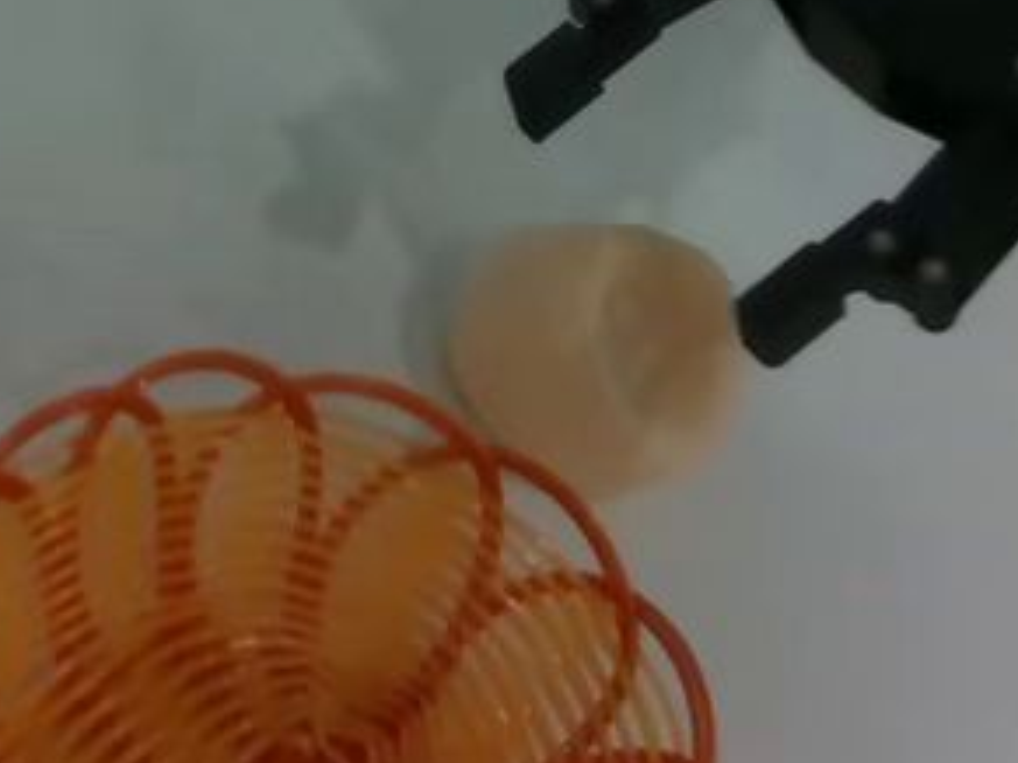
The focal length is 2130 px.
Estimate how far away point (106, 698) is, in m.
0.34
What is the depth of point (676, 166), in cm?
55.0
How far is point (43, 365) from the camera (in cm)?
40.8
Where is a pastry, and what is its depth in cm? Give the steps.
Position in the image: (599, 337)
Opposite edges: (472, 287), (729, 415)
Size in the image = √((729 - 472)² + (415 - 287)²) = 287 px
Physical size ≈ 5.9 cm
Depth = focal length · physical size / size in the image = 2130 · 5.9 / 287 = 43.8 cm
